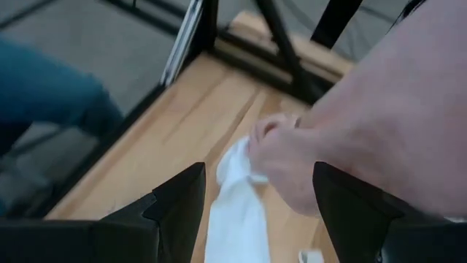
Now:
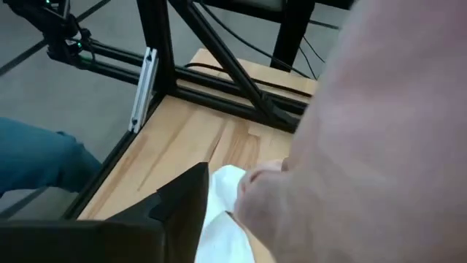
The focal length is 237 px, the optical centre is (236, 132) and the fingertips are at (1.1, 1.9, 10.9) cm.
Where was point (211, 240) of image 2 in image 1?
[229, 202]
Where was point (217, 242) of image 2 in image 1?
[233, 204]
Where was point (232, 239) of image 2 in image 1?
[248, 204]
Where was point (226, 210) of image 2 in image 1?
[247, 175]
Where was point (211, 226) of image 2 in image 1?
[230, 189]
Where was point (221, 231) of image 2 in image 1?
[239, 195]
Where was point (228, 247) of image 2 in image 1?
[243, 210]
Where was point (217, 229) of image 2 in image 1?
[236, 192]
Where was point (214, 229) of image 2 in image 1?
[233, 192]
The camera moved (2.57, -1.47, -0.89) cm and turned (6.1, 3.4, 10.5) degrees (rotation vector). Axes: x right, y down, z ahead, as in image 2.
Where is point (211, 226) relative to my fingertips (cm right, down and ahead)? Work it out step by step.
Match in image 1: (230, 189)
Lens distortion: small
With the camera's turn undone = (230, 189) rotated by (-6.1, -3.4, -10.5) degrees = (229, 218)
Parallax in x = 229 − 211 = 18 px
Pixels from centre = 229 − 236 = -7 px
Depth = (focal length × move right − pixels from centre × move ahead) ÷ parallax = (237 × 2.57 − (-7) × (-0.89)) ÷ 18 = (609.09 − 6.23) ÷ 18 = 602.86 ÷ 18 = 33.5 cm
Right of the camera = (x − centre x) × depth ÷ focal length = (211 − 236) × 33.5 ÷ 237 = -3.5 cm
Down from the camera = (y − centre y) × depth ÷ focal length = (226 − 132) × 33.5 ÷ 237 = 13.3 cm
Offset = (right, down, depth) − fingertips = (-3.5, 13.3, 33.5) − (1.1, 1.9, 10.9) = (-4.6, 11.4, 22.6) cm
Between the fingers? no
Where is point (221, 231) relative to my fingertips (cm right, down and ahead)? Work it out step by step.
Match in image 1: (239, 195)
Lens distortion: small
With the camera's turn undone = (239, 195) rotated by (-6.1, -3.4, -10.5) degrees = (239, 222)
Parallax in x = 239 − 221 = 18 px
Pixels from centre = 239 − 236 = 3 px
Depth = (focal length × move right − pixels from centre × move ahead) ÷ parallax = (237 × 2.57 − 3 × (-0.89)) ÷ 18 = (609.09 − (-2.67)) ÷ 18 = 611.76 ÷ 18 = 34.0 cm
Right of the camera = (x − centre x) × depth ÷ focal length = (221 − 236) × 34.0 ÷ 237 = -2.2 cm
Down from the camera = (y − centre y) × depth ÷ focal length = (231 − 132) × 34.0 ÷ 237 = 14.2 cm
Offset = (right, down, depth) − fingertips = (-2.2, 14.2, 34.0) − (1.1, 1.9, 10.9) = (-3.3, 12.3, 23.1) cm
Between the fingers? no
